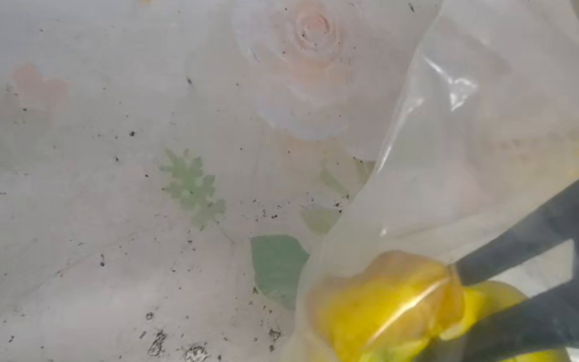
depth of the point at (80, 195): 7.6 inches.
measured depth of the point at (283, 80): 9.6 inches.
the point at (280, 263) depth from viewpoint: 8.8 inches.
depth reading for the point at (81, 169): 7.7 inches.
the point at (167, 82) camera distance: 8.5 inches.
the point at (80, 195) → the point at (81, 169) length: 0.4 inches.
